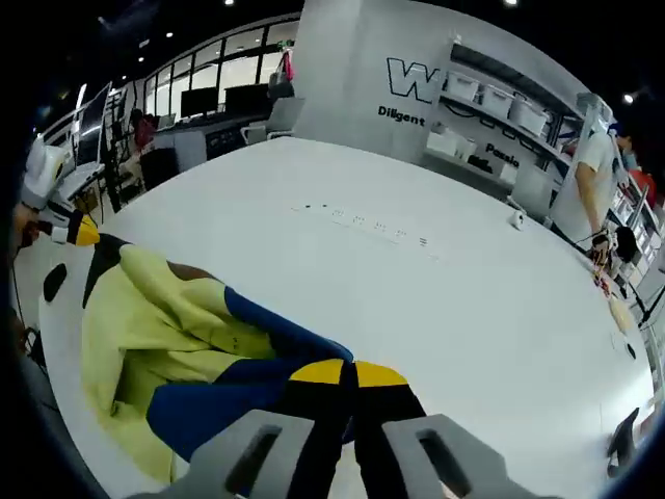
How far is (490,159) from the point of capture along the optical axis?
6.206 ft

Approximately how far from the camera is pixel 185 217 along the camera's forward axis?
33.9cm

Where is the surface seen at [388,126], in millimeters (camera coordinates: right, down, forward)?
(484, -1502, 2100)

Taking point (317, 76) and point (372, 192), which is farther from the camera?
point (317, 76)

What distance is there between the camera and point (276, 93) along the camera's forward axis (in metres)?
1.786

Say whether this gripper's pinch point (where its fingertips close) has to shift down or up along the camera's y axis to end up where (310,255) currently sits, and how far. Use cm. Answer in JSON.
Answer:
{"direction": "up", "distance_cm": 6.2}

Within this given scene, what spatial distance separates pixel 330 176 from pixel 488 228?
0.459 m

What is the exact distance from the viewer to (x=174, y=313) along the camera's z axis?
0.498ft

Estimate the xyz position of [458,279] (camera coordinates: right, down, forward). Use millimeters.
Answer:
(186, 31, 324)

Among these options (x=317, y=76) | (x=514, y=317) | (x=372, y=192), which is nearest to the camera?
(x=514, y=317)

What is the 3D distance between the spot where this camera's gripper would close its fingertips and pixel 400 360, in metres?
0.108

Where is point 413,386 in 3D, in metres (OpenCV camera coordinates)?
(0.069, 0.128, 0.188)

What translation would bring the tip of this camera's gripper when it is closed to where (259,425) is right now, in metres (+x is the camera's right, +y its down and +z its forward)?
(-0.038, -0.004, -0.078)

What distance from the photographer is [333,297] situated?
263mm

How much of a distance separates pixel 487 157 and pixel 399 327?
2.582m

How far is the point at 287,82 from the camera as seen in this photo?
174.9 centimetres

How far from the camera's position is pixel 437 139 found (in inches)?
61.07

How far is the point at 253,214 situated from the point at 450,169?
2.024m

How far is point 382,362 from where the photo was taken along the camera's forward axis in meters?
0.207

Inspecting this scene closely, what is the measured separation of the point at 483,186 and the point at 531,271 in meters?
1.818

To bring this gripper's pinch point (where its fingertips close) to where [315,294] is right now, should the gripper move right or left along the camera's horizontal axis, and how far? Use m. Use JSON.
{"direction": "left", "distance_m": 0.047}

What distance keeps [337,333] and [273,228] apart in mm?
211

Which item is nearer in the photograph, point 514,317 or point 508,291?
point 514,317

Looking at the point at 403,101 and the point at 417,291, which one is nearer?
the point at 417,291

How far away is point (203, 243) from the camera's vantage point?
29.4cm

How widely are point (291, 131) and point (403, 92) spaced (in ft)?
4.278

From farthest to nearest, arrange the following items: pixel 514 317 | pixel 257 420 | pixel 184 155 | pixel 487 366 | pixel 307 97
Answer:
pixel 307 97 → pixel 184 155 → pixel 514 317 → pixel 487 366 → pixel 257 420
